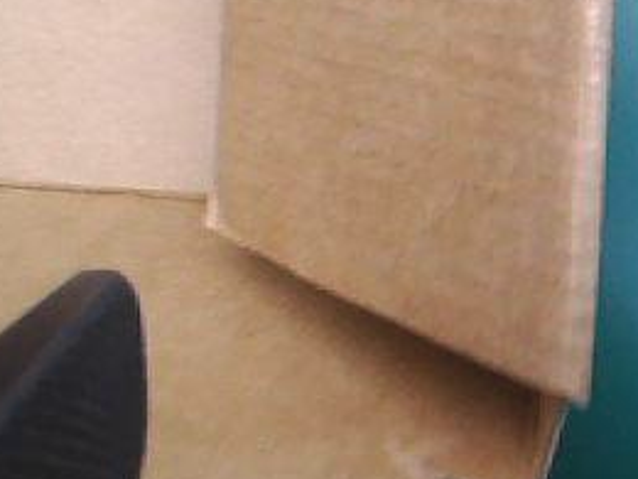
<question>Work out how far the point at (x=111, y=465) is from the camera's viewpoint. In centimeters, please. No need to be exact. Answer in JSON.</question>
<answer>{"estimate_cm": 12}</answer>
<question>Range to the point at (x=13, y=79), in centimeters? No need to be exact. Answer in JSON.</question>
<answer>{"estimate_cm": 27}</answer>
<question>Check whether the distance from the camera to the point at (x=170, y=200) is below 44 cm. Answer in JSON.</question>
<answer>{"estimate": true}</answer>
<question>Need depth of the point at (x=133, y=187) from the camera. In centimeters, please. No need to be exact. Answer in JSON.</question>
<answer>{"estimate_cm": 28}</answer>
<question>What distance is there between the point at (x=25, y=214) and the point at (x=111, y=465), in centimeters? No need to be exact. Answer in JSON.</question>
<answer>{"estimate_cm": 16}</answer>
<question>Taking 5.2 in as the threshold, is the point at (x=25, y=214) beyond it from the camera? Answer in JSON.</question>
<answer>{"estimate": true}</answer>
